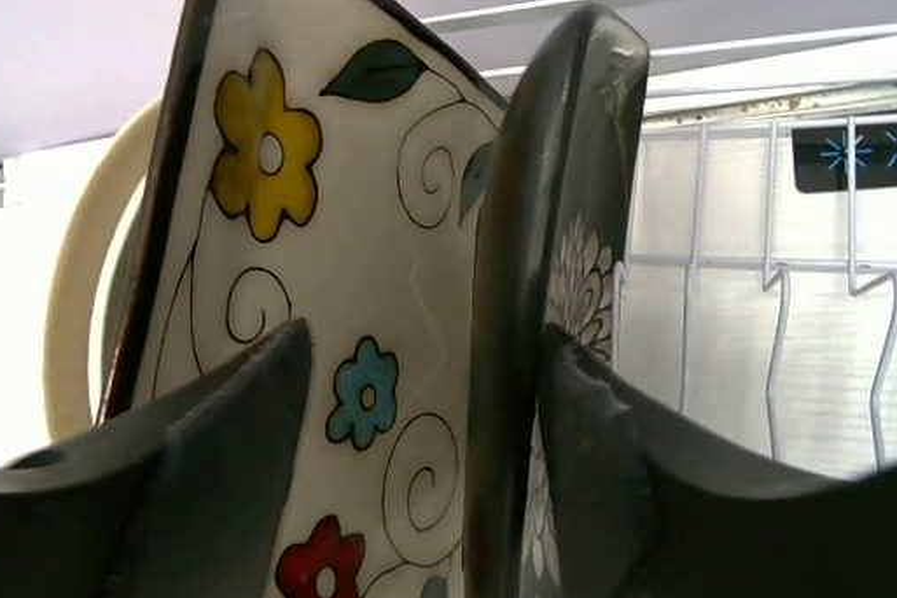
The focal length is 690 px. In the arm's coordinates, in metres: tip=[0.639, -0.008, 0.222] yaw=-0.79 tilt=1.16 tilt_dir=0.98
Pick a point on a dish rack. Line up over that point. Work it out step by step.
Dish rack: pixel (810, 289)
Going straight down, the gripper lands at: (609, 384)
Error right in the picture ≈ 0.090 m
Error up in the picture ≈ 0.039 m
Picture right, in the arm's axes = (cos(yaw), sin(yaw)) = (cos(-0.79), sin(-0.79)) = (0.704, -0.710)
Picture up, in the arm's axes = (-sin(yaw), cos(yaw)) = (0.710, 0.704)
Move = error right × picture right + error up × picture up = 0.090 × (0.704, -0.710) + 0.039 × (0.710, 0.704) = (0.091, -0.036) m
Target = tip + move = (0.639, -0.008) + (0.091, -0.036) = (0.730, -0.044) m
Length of the move = √(0.091² + (-0.036)²) = 0.098 m
Lined up before moving (within 0.02 m)? 0.098 ≥ 0.02, so no
